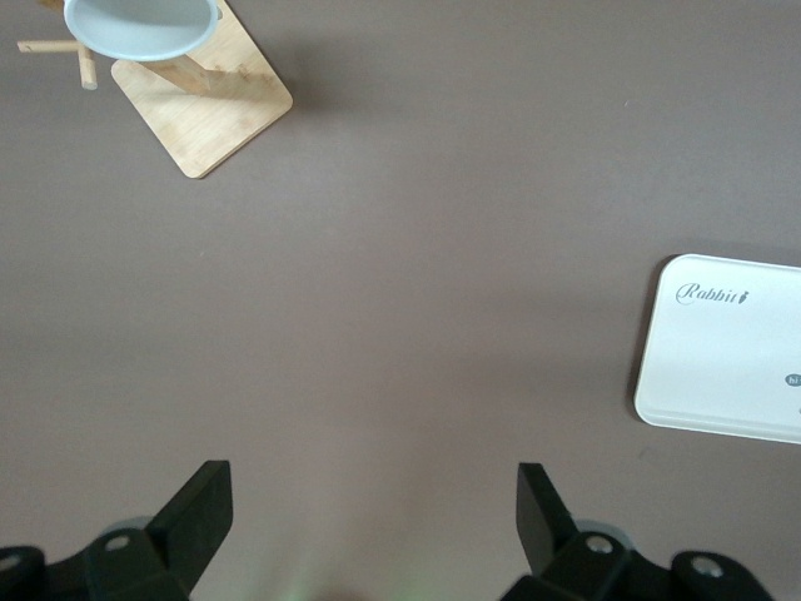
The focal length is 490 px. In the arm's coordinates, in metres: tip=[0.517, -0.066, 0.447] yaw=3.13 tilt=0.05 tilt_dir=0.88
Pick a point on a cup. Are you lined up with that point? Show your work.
Cup: at (132, 30)
Going straight down, the gripper lands at: (407, 309)
Error right in the image ≈ -0.178 m
Error up in the image ≈ 0.233 m
Image right, in the arm's axes = (cos(yaw), sin(yaw)) = (cos(3.13), sin(3.13)) = (-1.000, 0.012)
Image up, in the arm's axes = (-sin(yaw), cos(yaw)) = (-0.012, -1.000)
Move = error right · image right + error up · image up = -0.178 · (-1.000, 0.012) + 0.233 · (-0.012, -1.000) = (0.175, -0.235) m
Goal = tip + move = (0.517, -0.066) + (0.175, -0.235) = (0.692, -0.301) m
Length of the move = √(0.175² + (-0.235)²) = 0.293 m
Lined up (within 0.02 m)? 0.293 ≥ 0.02, so no
